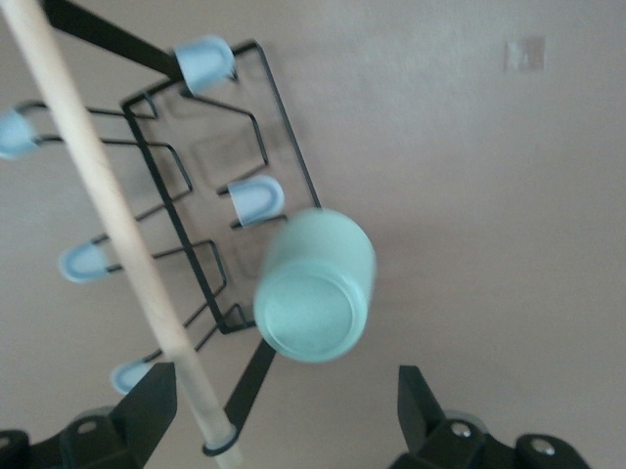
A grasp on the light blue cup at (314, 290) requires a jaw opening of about 5.4 cm.
